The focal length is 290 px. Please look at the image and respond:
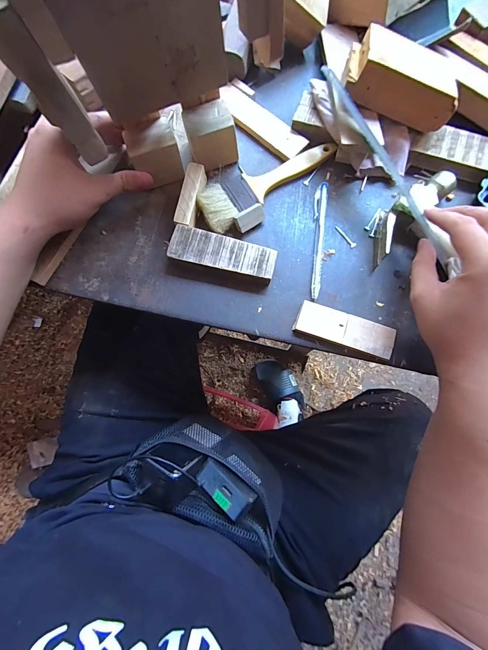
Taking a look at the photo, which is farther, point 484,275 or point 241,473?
point 241,473

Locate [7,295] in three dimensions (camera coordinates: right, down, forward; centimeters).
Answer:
(-22.6, -2.8, 28.1)

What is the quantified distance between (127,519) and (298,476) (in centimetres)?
24.0

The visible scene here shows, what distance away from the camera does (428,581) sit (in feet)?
0.833

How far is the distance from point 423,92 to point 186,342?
408mm

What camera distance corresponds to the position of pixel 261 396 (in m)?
0.974

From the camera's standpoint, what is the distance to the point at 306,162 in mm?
336

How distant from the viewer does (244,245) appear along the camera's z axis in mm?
302

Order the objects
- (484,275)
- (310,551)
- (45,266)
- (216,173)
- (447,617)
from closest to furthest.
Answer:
(484,275) < (447,617) < (45,266) < (216,173) < (310,551)

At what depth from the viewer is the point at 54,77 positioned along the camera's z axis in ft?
0.713

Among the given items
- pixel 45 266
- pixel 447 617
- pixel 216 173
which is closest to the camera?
pixel 447 617

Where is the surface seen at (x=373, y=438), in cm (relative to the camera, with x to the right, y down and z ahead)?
(21.1, 18.6, 48.0)

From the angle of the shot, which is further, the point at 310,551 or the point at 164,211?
the point at 310,551

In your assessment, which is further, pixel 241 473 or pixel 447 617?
pixel 241 473

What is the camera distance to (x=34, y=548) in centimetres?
22.1

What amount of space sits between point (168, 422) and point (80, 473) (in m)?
0.126

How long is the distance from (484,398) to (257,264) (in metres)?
0.218

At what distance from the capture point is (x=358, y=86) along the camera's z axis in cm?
29.9

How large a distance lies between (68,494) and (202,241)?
1.206ft

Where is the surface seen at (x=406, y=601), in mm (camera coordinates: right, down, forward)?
(150, 254, 270)

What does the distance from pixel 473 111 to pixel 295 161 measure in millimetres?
200

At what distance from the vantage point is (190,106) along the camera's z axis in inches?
11.96

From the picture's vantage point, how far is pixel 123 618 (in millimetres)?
193
